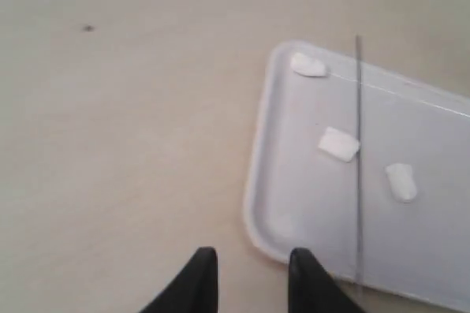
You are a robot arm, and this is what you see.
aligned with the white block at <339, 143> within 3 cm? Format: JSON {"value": false}
